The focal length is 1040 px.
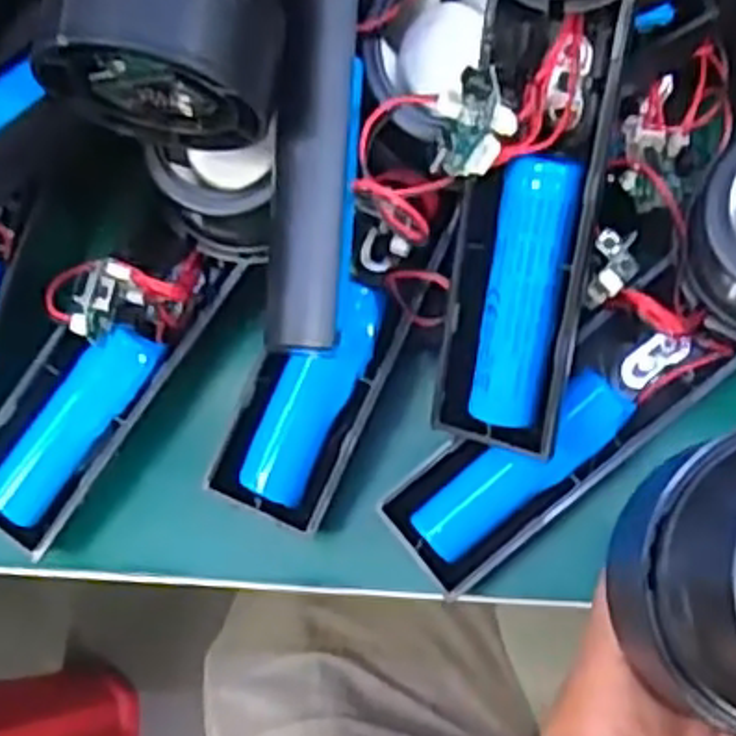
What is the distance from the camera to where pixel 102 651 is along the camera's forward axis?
105.0 cm

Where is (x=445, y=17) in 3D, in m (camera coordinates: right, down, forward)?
(0.021, -0.090, 0.290)

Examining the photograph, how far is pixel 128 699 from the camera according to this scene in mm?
1002

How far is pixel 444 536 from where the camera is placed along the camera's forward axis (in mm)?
293

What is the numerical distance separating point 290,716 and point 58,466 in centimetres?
21.9

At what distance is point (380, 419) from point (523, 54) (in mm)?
109

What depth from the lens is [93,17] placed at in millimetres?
238

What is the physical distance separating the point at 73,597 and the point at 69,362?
2.541 feet

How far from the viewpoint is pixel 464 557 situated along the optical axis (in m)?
0.291

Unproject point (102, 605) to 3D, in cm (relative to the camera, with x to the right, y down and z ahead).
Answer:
(-27.4, 24.7, 105.7)

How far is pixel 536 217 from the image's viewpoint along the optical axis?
26.2cm

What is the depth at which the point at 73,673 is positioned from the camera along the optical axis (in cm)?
100.5

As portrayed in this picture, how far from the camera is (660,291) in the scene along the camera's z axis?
0.296 metres

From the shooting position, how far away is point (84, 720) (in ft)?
3.060

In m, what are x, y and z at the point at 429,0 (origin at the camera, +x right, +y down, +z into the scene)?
(0.016, -0.094, 0.290)
